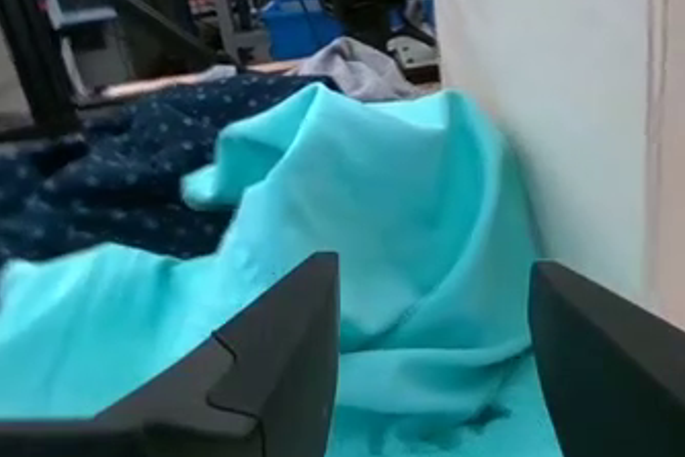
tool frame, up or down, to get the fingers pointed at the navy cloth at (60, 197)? down
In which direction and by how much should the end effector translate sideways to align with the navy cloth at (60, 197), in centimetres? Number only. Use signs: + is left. +16.4
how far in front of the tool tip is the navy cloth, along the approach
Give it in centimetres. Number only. 19.9
